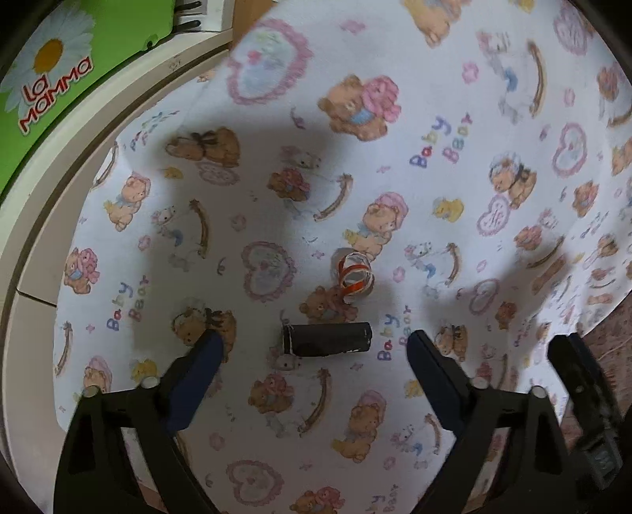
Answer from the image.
Do you think pixel column 233, row 217 or pixel column 474, row 173 is closer to the camera? Answer: pixel column 474, row 173
what depth is pixel column 346, row 469 at Answer: ~0.11 meters
whether pixel column 223, row 111 is farther from the viewer than pixel column 400, row 290 Answer: no
Depth to pixel column 446, row 277, please. Answer: ~0.15 meters
